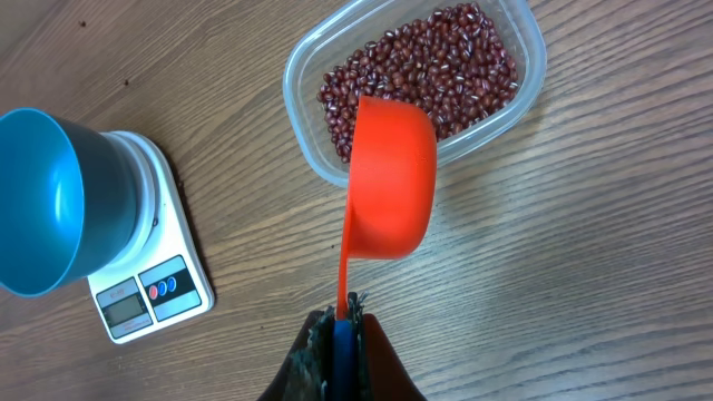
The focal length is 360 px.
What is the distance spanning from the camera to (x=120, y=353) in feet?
1.377

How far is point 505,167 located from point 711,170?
11.9 centimetres

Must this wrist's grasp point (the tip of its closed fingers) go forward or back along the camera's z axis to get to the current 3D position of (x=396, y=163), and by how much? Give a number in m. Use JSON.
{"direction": "forward", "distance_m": 0.019}

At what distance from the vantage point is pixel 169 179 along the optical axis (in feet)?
1.218

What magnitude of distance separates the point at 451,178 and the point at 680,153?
0.144 meters

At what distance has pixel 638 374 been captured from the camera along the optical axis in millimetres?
238

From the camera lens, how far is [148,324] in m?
0.383

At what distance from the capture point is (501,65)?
23.4 cm

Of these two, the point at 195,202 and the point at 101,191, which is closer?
the point at 101,191

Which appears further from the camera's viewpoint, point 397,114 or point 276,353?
point 276,353

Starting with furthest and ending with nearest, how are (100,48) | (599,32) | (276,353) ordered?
(100,48) → (276,353) → (599,32)

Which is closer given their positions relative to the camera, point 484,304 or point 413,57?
point 413,57

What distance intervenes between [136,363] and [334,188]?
1.044 ft

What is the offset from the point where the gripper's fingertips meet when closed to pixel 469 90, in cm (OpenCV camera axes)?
(7.7, -10.6, 14.3)

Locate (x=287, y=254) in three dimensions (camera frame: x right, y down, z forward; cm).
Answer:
(-6.1, 5.2, 33.7)

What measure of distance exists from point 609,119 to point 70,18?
60.2 centimetres

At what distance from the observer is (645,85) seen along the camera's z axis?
237 mm

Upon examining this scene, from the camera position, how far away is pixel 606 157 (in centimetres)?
24.5

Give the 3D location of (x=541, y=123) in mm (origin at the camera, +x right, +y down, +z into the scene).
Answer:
(136, -55, 259)

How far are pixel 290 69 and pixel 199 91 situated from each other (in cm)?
17.5

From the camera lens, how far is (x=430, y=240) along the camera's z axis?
289mm

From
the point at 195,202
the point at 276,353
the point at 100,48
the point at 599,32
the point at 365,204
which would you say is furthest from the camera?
the point at 100,48

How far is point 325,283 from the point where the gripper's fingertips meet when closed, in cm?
23.3

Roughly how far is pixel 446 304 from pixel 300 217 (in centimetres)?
14.7

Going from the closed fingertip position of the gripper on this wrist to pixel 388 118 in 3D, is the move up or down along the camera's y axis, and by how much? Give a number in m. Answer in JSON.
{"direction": "up", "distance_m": 0.062}

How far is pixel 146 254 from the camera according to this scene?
1.222ft

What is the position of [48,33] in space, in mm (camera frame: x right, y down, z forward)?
(-403, -218, 473)
